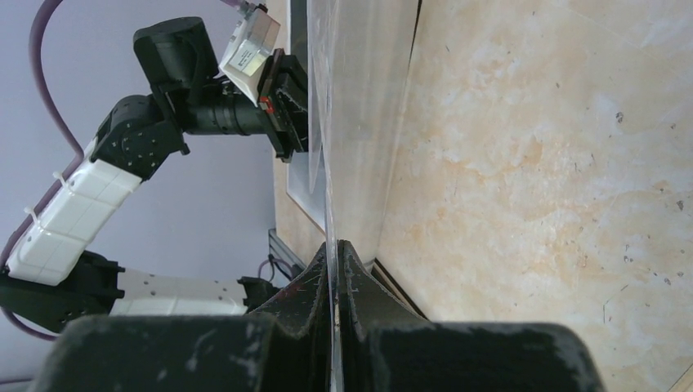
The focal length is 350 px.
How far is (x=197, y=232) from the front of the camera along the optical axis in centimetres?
86.7

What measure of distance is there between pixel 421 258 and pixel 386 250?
0.07 metres

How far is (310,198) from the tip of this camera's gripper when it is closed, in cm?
50.0

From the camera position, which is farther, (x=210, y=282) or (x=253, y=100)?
(x=210, y=282)

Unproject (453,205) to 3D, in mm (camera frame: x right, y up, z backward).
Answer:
(100, -6, -329)

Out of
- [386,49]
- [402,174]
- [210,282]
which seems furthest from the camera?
[210,282]

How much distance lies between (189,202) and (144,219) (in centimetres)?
10.2

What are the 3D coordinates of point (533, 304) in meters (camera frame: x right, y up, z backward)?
(0.141, -0.080, -0.264)

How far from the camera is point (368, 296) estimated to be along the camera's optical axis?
88mm

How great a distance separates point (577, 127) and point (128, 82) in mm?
817

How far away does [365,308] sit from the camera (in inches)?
3.14

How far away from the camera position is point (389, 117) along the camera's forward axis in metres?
0.39

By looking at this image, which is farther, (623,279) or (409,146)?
(409,146)

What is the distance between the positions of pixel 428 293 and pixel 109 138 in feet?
1.19

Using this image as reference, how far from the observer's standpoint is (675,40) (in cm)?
17.7

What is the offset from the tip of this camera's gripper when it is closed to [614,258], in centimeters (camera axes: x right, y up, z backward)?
(16.7, -1.6, -6.3)

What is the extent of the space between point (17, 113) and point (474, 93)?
0.83m

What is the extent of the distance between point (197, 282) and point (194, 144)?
38.3 cm

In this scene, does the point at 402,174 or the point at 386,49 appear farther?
the point at 402,174

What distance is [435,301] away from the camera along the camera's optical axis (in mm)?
368

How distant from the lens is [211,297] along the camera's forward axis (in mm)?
551

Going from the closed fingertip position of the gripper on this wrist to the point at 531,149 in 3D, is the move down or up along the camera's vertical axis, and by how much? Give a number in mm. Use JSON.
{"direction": "up", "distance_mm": 55}

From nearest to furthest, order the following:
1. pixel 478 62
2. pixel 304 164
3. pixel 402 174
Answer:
1. pixel 478 62
2. pixel 402 174
3. pixel 304 164

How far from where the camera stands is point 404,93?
375 mm

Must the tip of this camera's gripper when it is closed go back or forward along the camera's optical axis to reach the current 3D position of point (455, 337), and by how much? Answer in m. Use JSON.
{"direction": "back", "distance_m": 0.117}

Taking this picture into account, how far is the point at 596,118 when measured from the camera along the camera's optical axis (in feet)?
0.69

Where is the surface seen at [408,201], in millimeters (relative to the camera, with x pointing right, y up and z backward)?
(68, -3, -392)
